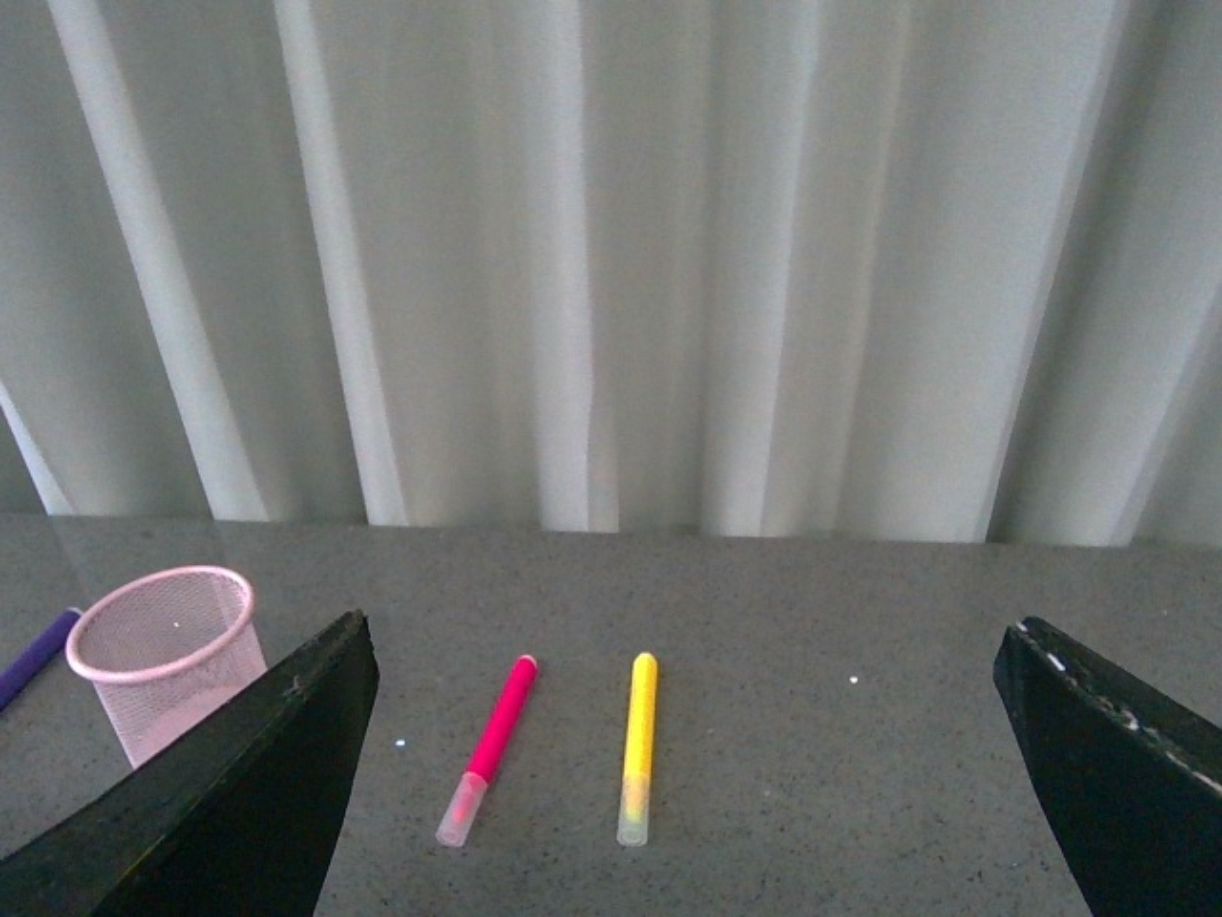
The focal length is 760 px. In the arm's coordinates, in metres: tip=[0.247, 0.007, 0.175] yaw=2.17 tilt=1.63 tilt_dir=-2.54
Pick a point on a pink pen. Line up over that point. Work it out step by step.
Pink pen: pixel (485, 759)
Spot straight below the gripper: below the picture
Error right in the picture ≈ -0.090 m
Error up in the picture ≈ 0.231 m
Picture right, in the arm's axes = (cos(yaw), sin(yaw)) = (cos(2.17), sin(2.17)) = (-0.564, 0.826)
Picture up, in the arm's axes = (-sin(yaw), cos(yaw)) = (-0.826, -0.564)
Move = error right × picture right + error up × picture up = -0.090 × (-0.564, 0.826) + 0.231 × (-0.826, -0.564) = (-0.140, -0.205) m
Target = tip + move = (0.247, 0.007) + (-0.140, -0.205) = (0.107, -0.198) m
Distance to move = √((-0.140)² + (-0.205)²) = 0.248 m
Lined up before moving (within 0.02 m)? 0.248 ≥ 0.02, so no
